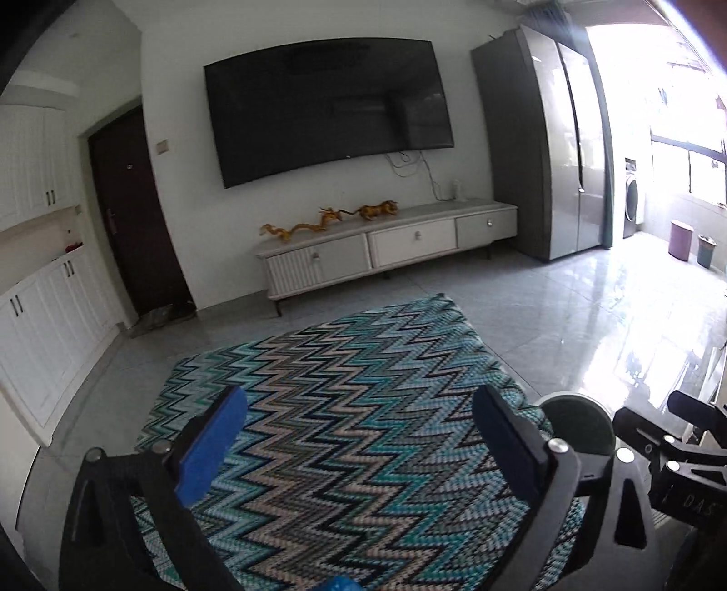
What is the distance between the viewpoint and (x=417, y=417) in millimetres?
319

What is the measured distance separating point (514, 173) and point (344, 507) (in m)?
2.183

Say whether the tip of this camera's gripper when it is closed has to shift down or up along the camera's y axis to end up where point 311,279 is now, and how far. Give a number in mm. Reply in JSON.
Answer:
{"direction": "up", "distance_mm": 185}

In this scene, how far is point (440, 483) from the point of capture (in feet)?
0.771

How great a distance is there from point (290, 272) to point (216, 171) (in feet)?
2.683

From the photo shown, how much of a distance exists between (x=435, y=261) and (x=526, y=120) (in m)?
1.262

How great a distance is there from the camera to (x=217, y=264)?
166.6 centimetres

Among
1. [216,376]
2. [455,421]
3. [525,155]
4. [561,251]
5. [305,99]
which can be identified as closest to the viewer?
[455,421]

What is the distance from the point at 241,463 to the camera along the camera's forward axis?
0.951 ft

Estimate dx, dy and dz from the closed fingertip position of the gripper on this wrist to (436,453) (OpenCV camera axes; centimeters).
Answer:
(8.5, 12.7, 13.8)

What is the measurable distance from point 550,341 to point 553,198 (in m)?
1.053

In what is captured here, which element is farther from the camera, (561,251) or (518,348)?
(561,251)

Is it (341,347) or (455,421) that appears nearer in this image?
(455,421)

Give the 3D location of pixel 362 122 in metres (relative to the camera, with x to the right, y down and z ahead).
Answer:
(0.017, -1.144, 1.479)

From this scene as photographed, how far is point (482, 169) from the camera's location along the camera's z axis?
6.133 feet

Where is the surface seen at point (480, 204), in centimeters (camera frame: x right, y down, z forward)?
(86.3, -72.4, 176.7)

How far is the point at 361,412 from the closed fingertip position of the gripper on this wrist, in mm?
236

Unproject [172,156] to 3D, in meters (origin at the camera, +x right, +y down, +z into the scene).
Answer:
(-1.184, -0.946, 1.288)

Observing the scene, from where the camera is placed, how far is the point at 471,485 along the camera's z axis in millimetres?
223

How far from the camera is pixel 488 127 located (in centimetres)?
169.4

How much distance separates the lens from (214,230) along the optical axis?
5.132 feet

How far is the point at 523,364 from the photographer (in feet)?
3.113

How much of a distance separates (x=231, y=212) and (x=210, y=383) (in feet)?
4.685

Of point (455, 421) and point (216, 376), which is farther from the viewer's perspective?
point (216, 376)

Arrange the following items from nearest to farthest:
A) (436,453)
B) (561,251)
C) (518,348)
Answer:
1. (436,453)
2. (518,348)
3. (561,251)

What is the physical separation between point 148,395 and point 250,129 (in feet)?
5.284

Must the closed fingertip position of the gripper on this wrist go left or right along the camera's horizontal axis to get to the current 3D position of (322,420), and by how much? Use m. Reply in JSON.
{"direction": "left", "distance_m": 0.048}
